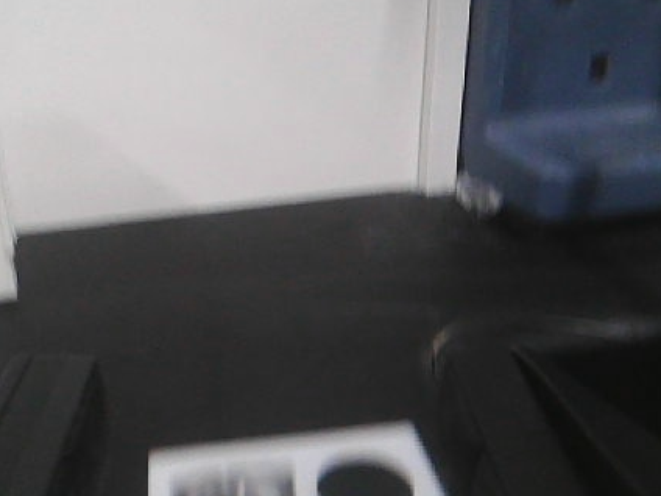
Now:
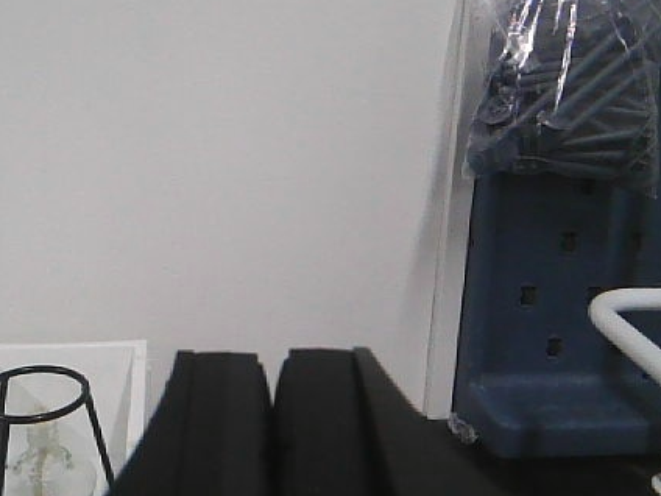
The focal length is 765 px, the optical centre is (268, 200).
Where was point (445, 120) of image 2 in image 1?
out of view
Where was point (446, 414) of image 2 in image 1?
[450, 183]
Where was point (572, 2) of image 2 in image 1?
out of view
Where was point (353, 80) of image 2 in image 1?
out of view
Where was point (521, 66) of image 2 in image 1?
out of view
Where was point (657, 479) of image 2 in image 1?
out of view
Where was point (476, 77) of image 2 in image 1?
out of view
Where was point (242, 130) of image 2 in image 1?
out of view
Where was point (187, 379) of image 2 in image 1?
on the gripper
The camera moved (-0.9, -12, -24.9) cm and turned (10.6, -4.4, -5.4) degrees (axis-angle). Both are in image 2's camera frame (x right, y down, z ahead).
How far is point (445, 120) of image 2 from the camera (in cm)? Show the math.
Same point in image 1: out of view, so can't triangulate
Estimated depth: about 75.2 cm
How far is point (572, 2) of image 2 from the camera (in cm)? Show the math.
Same point in image 1: out of view, so can't triangulate
Estimated depth: about 67.5 cm
